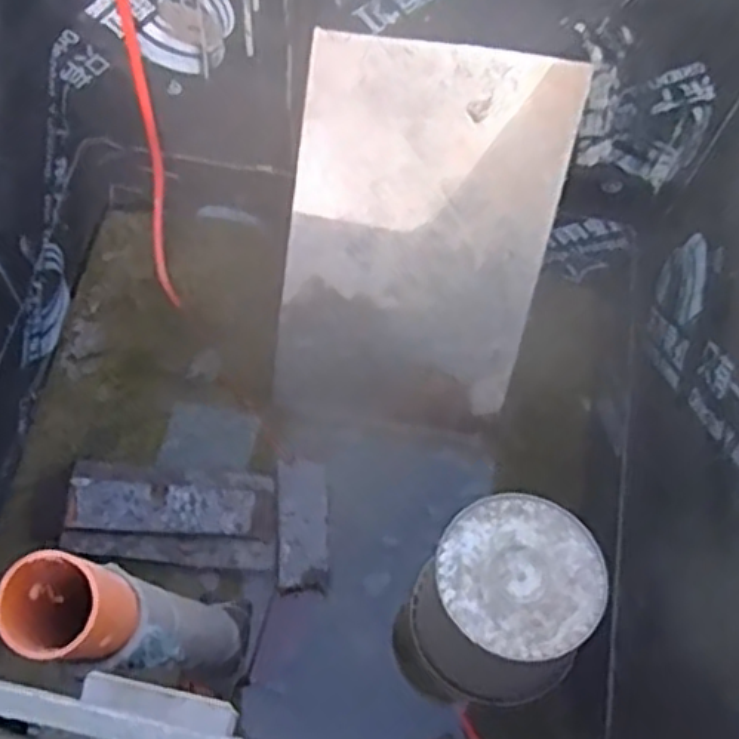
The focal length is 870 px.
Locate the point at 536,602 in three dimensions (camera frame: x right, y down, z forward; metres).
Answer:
(0.253, 0.357, 1.369)

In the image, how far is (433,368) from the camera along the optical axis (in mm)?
1692

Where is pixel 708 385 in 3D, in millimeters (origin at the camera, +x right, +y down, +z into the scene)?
(475, 23, 1291)

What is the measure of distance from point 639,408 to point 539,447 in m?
0.239

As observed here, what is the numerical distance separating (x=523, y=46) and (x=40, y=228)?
37.19 inches

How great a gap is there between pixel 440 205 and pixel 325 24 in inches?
14.53

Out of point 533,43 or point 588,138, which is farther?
point 588,138

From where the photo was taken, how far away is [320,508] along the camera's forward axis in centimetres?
168.9

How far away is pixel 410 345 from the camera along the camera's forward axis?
66.12 inches

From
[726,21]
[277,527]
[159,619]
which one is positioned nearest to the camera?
[159,619]

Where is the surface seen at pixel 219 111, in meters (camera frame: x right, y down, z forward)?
(-0.293, -0.501, 1.675)

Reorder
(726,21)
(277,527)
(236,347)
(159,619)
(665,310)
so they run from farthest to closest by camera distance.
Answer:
(236,347) > (277,527) > (665,310) > (726,21) > (159,619)

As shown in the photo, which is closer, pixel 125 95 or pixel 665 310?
pixel 665 310

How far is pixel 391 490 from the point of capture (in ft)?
5.607

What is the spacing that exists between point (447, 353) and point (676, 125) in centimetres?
55.5

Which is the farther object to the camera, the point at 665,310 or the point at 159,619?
the point at 665,310

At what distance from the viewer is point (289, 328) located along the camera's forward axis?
1.703 m

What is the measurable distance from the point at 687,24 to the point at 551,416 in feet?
2.482

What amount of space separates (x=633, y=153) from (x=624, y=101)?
0.131 meters

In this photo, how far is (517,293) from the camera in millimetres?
1651

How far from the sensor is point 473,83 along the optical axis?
147.8 centimetres

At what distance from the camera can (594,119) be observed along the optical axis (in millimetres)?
1559

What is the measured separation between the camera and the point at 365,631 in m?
1.672
